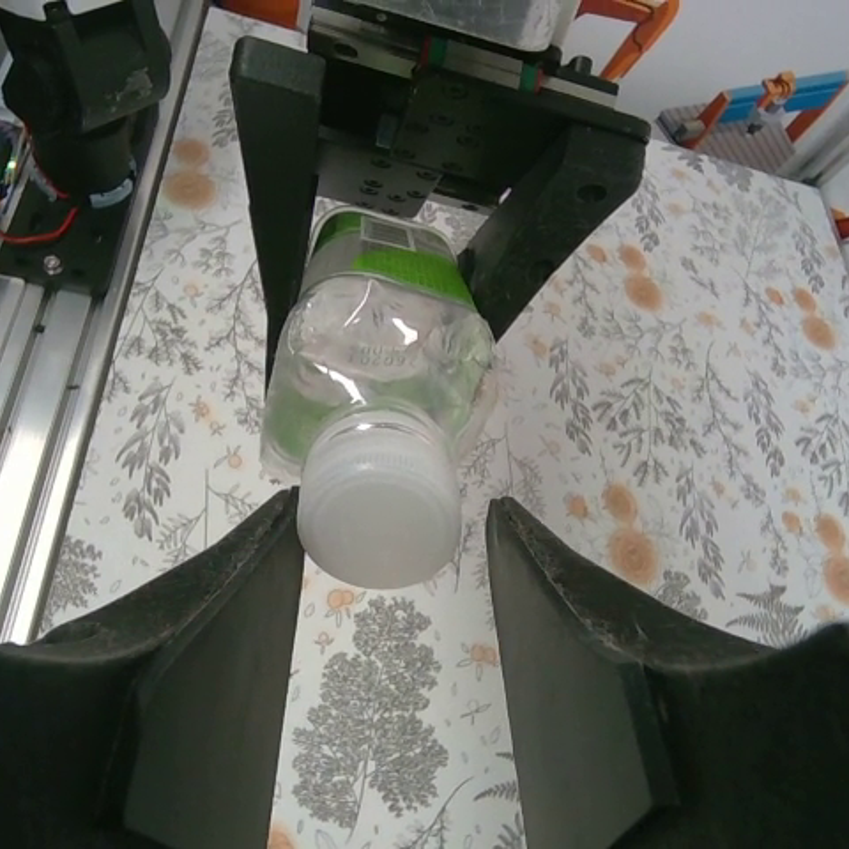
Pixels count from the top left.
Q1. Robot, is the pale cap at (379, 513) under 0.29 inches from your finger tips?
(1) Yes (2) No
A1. 2

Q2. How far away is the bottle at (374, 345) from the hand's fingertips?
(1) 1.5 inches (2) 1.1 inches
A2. 1

